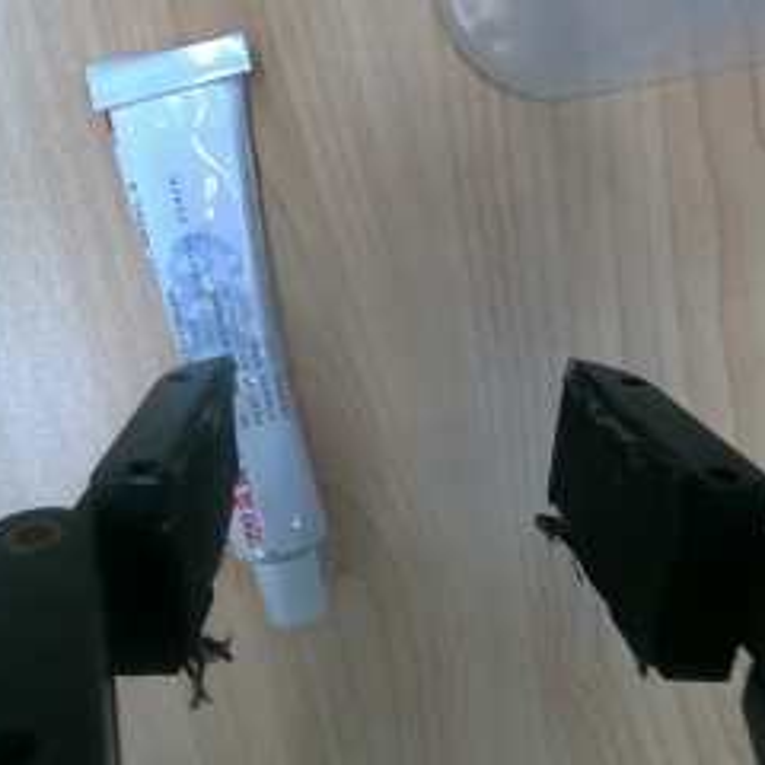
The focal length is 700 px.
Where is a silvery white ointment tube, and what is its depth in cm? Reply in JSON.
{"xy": [167, 97], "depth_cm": 14.4}
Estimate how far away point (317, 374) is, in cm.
16.7
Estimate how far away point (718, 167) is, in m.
0.175
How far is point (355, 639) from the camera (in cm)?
17.8
